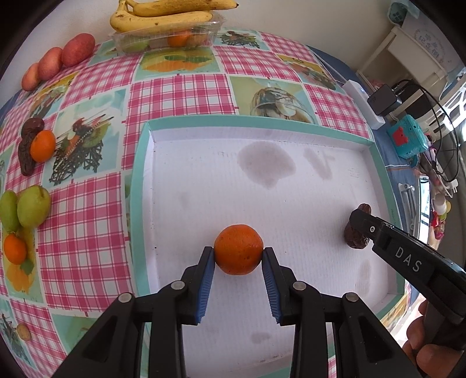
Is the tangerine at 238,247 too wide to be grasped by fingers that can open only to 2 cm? Yes.
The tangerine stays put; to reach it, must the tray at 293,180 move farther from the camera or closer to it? Closer.
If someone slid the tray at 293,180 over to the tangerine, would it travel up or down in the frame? Down.
